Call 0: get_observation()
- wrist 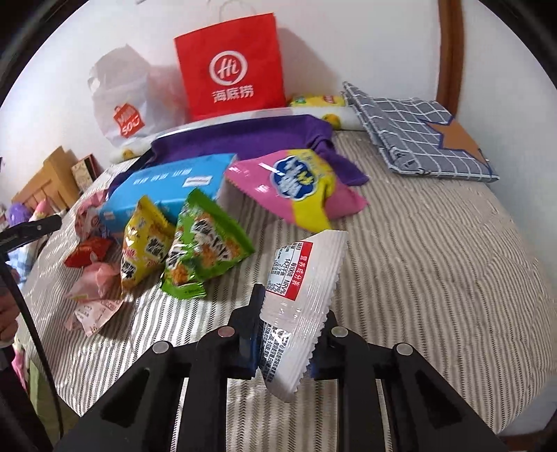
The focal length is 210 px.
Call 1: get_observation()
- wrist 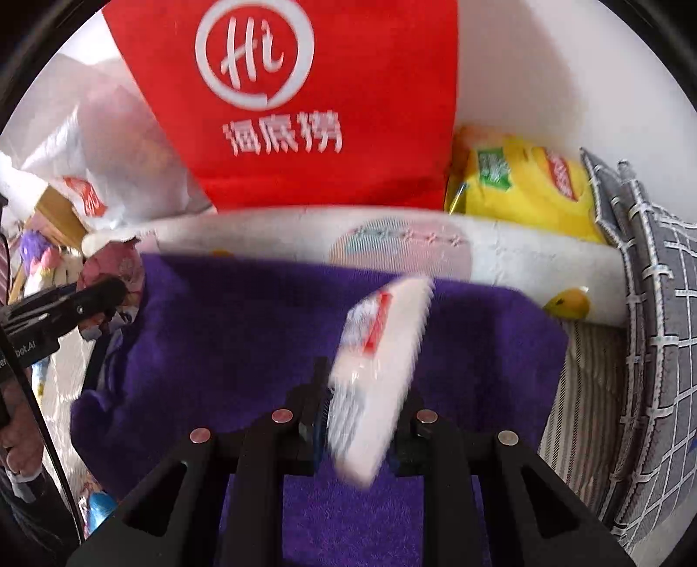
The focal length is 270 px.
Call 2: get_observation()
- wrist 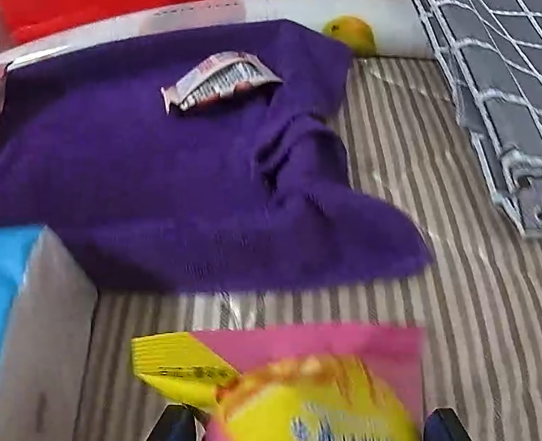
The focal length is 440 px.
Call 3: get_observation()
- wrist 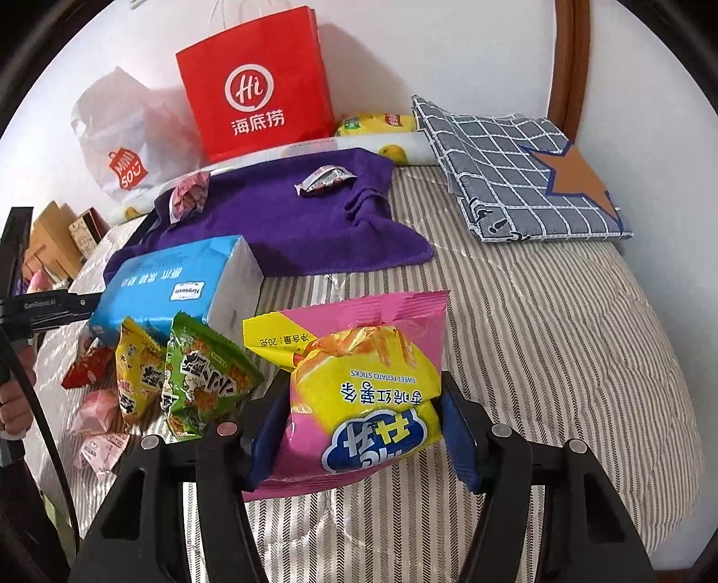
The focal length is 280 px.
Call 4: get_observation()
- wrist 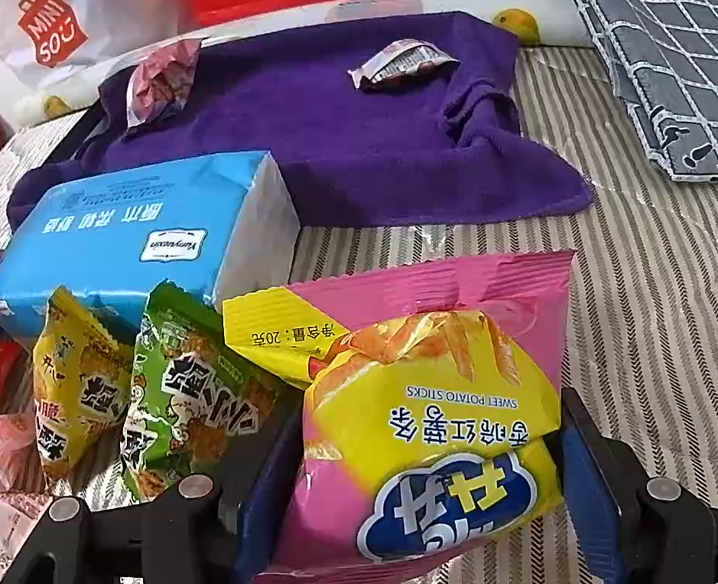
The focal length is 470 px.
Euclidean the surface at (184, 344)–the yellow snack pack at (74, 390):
6 cm.
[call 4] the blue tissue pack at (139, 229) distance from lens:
18 cm.
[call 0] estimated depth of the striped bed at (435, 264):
16 cm.
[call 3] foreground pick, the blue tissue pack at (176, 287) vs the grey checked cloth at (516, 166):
The blue tissue pack.
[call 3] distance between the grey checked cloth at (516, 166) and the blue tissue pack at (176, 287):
40 cm.
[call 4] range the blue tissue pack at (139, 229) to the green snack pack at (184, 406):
8 cm.
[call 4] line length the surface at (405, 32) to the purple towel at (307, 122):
12 cm.
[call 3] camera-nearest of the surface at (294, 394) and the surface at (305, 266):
The surface at (294, 394).
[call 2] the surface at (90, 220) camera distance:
23 cm.
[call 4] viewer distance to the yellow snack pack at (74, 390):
16 cm.
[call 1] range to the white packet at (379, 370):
8 cm.
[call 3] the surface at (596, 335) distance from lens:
17 cm.
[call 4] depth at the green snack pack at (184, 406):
14 cm.
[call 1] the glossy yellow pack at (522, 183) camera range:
16 cm.
